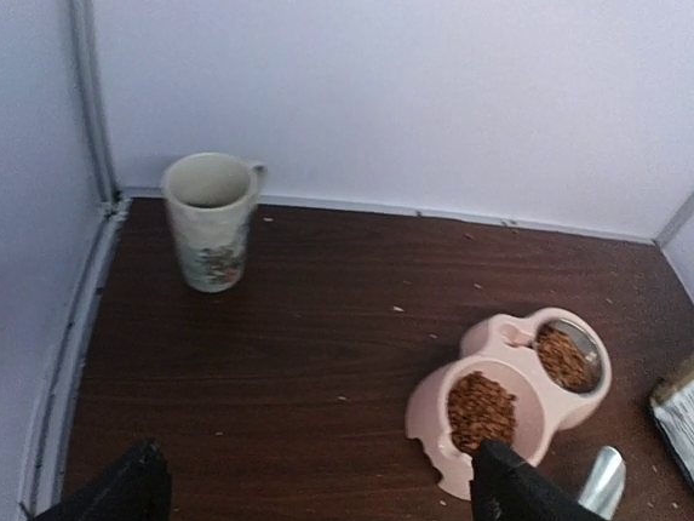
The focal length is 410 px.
Q1. How long is the white patterned mug please?
A1. ~15.3 centimetres

Q2. Please check if the white patterned mug's width goes beyond 4.7 centimetres.
A2. yep

Q3. How far does the pink double bowl lie from the point of view of this shot?
A3. ~41.3 centimetres

